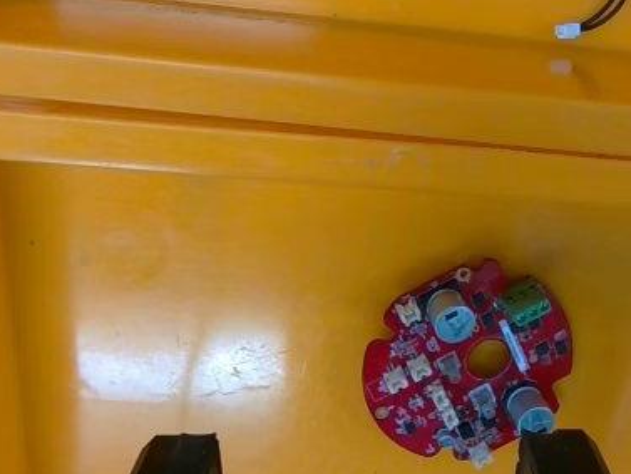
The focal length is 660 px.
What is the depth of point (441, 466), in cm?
30.4
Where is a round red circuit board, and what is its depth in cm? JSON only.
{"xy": [424, 387], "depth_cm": 27.2}
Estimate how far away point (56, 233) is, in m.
0.26
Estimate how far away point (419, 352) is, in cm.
26.8
